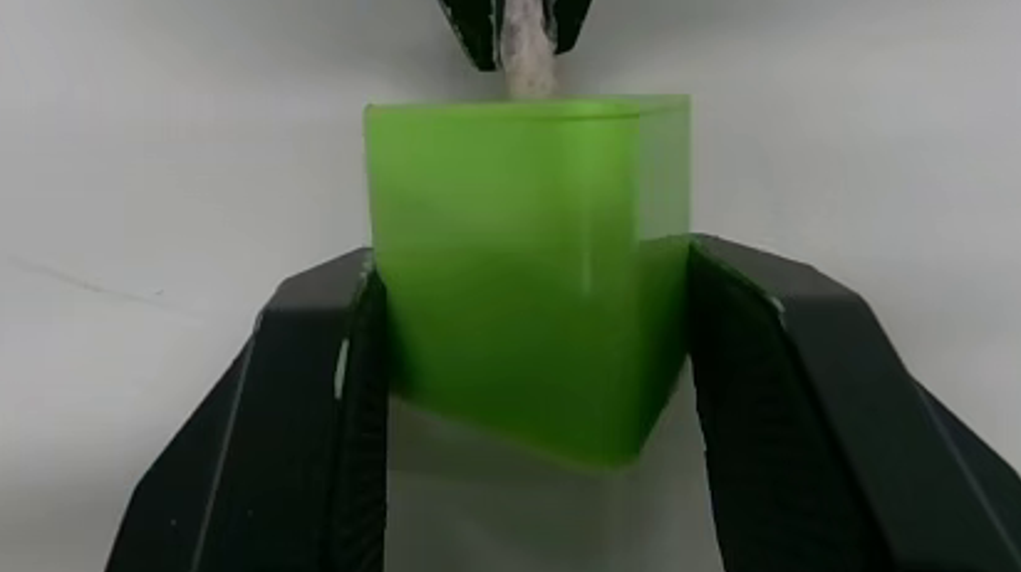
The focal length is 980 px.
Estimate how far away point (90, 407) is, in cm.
10.0
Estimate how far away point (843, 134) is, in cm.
11.1
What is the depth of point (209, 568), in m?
0.060
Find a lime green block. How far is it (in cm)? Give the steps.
Pixel: (529, 273)
Endpoints: (527, 102), (538, 448)
Size in the image = sqrt((538 - 527)^2 + (448 - 102)^2) = 346 px
Real size: about 2.9 cm
Depth = focal length * real size / size in the image = 980 * 2.9 / 346 = 8.2 cm
